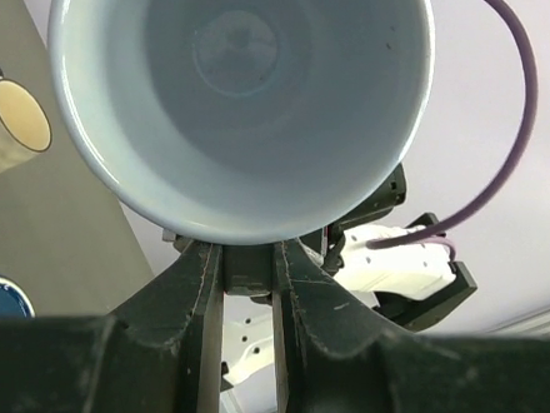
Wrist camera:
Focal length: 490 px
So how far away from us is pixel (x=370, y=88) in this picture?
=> 122 mm
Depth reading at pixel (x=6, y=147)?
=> 485 mm
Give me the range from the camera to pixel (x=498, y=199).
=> 848 mm
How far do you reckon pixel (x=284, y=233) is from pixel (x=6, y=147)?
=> 468 mm
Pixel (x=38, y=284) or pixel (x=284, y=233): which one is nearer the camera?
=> pixel (x=284, y=233)
